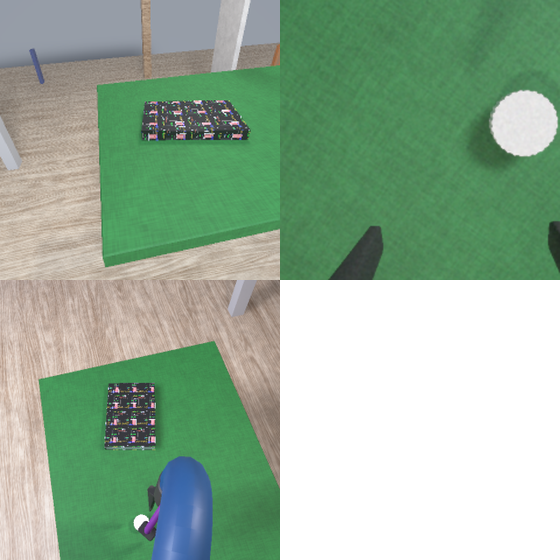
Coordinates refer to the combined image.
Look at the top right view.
Operator: Is the separation between pixel x=549, y=268 and the camera under 0.1m?
Robot: No
Operator: Give the range difference of pixel x=356, y=177 relative to the cap near x=523, y=123.
Robot: 0.048m farther.
Operator: What distance separates pixel x=559, y=215 from the camera?
Robot: It's about 0.239m away.
Operator: What's the z-distance of pixel x=323, y=274 from the camera?
Robot: Looks like 0.272m.
